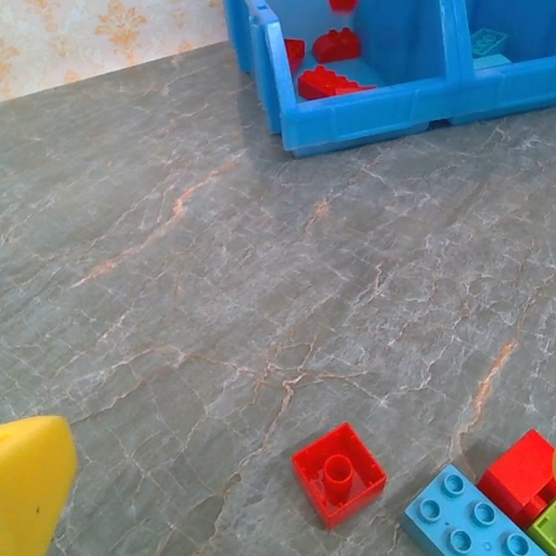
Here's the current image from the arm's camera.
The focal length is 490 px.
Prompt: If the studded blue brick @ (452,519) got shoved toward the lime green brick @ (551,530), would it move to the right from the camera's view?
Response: yes

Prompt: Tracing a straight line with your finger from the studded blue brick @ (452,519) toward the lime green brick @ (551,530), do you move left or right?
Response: right

